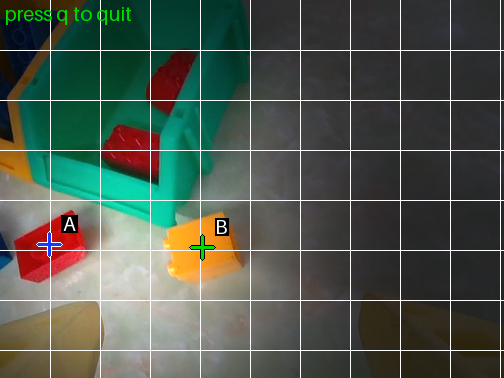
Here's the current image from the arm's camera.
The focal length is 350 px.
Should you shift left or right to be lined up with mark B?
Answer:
Left.
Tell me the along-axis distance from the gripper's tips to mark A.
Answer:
13.6 cm.
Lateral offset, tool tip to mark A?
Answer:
Left by 12.6 cm.
